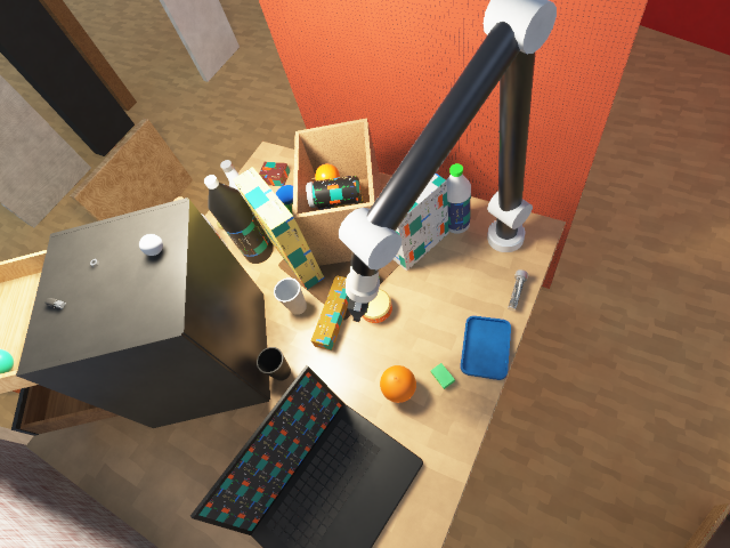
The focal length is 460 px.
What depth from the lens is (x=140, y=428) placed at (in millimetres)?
1136

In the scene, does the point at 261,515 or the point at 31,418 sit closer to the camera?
the point at 261,515

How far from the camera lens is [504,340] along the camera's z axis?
1.080m

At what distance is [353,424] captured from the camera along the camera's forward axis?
1037 mm

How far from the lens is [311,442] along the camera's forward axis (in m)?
1.014

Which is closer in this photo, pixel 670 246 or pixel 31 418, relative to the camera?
pixel 31 418

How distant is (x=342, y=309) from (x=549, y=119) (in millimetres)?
767

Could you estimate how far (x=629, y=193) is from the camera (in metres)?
2.117

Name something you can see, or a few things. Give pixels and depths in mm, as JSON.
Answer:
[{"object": "box", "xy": [331, 315], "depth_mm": 1153}, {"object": "jar", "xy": [334, 192], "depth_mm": 1131}, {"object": "cup", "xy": [272, 361], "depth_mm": 1128}, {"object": "bolt", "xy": [517, 289], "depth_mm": 1117}]

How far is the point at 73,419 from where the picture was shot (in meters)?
1.038

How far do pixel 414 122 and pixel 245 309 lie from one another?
2.769 ft

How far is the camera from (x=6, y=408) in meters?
2.136

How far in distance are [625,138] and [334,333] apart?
1.960 metres

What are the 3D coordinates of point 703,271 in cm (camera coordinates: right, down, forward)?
(137.8, -1.2, 187.0)

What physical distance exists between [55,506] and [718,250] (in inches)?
93.18

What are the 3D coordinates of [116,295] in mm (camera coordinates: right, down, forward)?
(-450, 38, 832)

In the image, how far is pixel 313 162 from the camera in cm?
134.3

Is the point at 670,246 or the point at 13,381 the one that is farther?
the point at 670,246
